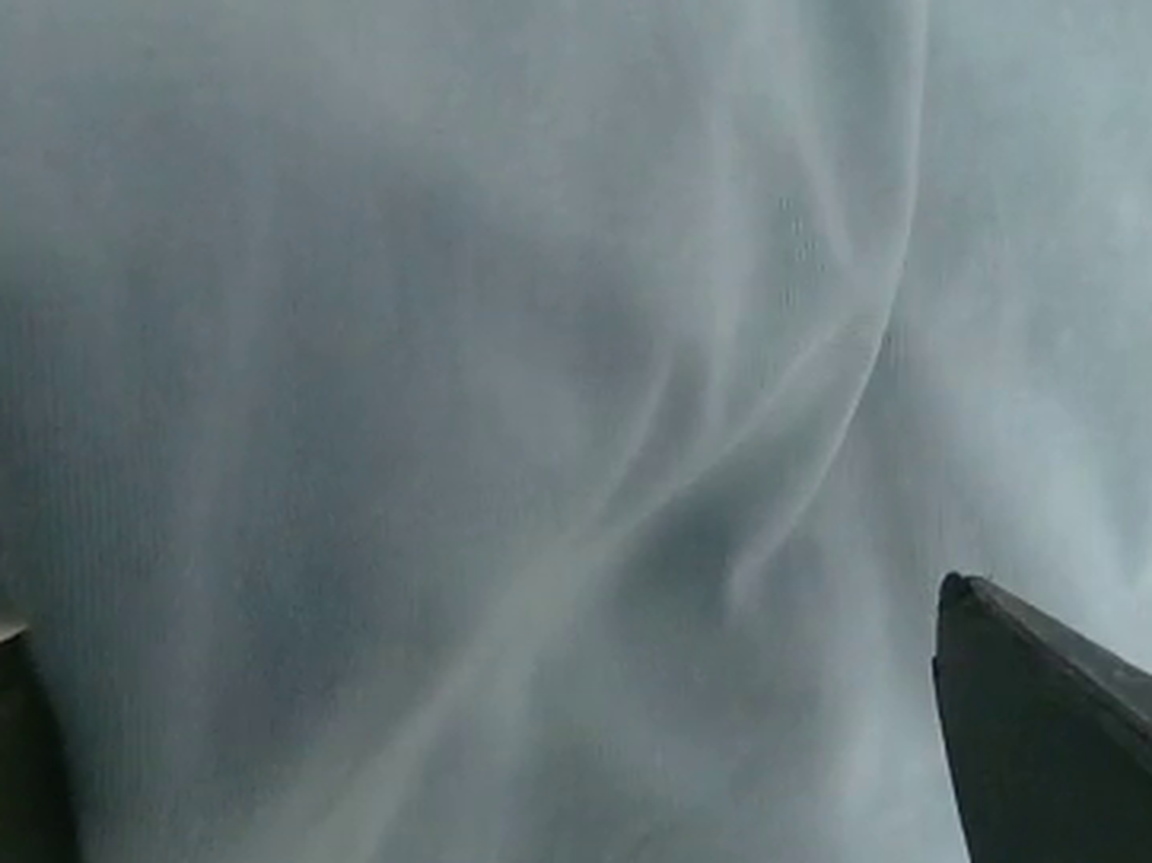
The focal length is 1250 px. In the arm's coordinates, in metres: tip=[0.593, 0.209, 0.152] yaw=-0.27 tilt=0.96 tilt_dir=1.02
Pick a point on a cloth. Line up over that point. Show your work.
Cloth: pixel (488, 456)
Going straight down, the gripper lands at: (560, 592)
Gap right in the image ≈ -0.013 m
Gap up in the image ≈ 0.016 m
Image right, in the arm's axes = (cos(yaw), sin(yaw)) = (cos(-0.27), sin(-0.27)) = (0.964, -0.267)
Image up, in the arm's axes = (-sin(yaw), cos(yaw)) = (0.267, 0.964)
Move = gap right × image right + gap up × image up = -0.013 × (0.964, -0.267) + 0.016 × (0.267, 0.964) = (-0.008, 0.019) m
New position = tip + move = (0.593, 0.209) + (-0.008, 0.019) = (0.585, 0.228) m
Distance to move = √((-0.008)² + 0.019²) = 0.021 m
Lined up before moving (within 0.02 m)? 0.021 ≥ 0.02, so no
